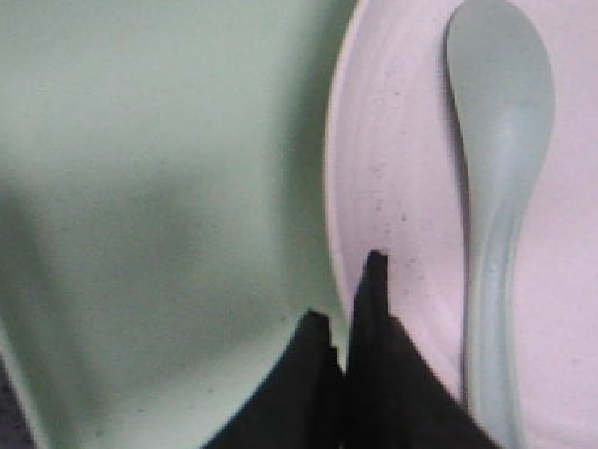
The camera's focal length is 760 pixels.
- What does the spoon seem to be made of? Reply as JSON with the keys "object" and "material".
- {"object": "spoon", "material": "plastic"}
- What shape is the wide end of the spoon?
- The wide end of the spoon is a rounded oval.
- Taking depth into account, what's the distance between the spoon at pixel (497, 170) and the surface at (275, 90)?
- 2.8 inches
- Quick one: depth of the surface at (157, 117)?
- 8.2 inches
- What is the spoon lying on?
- The spoon is lying on a pale pink dish with a raised rim.
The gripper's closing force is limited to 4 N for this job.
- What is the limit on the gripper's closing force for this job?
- 4 N
